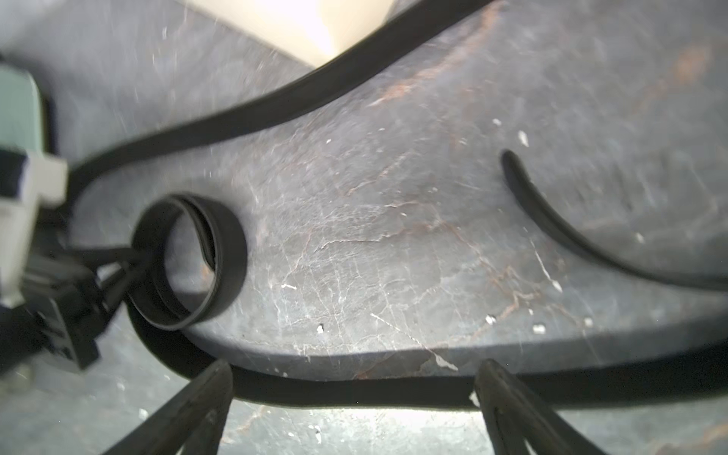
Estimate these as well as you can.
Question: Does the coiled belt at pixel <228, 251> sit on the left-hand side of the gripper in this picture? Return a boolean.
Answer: true

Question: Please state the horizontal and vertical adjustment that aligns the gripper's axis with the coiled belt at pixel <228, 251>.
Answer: 10.5 cm left, 2.1 cm down

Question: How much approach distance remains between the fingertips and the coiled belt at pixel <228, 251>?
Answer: 11.2 cm

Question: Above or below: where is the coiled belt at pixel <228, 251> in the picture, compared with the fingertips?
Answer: above

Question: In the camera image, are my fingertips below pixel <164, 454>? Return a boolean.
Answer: false

